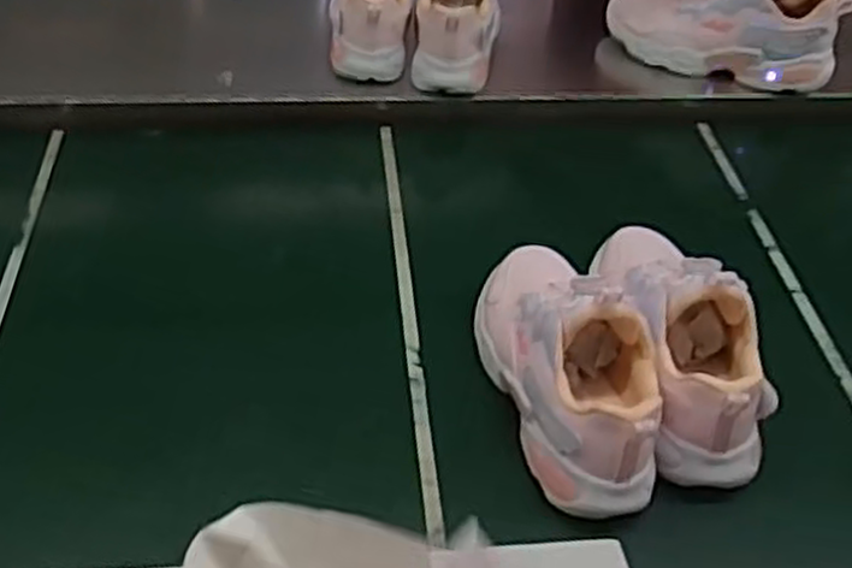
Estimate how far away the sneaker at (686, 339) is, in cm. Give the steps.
Edge pixels: (640, 225), (733, 487)
True span parallel to the image plane ≈ 19.4 cm
Span in the image = √((733 - 640)² + (487 - 225)²) = 278 px
Focal length ≈ 880 px
Depth = focal length × true span / span in the image = 880 × 19.4 / 278 = 61.4 cm
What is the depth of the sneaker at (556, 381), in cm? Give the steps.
Edge pixels: (520, 246), (639, 512)
True span parallel to the image plane ≈ 19.9 cm
Span in the image = √((639 - 520)² + (512 - 246)²) = 291 px
Depth = focal length × true span / span in the image = 880 × 19.9 / 291 = 60.2 cm
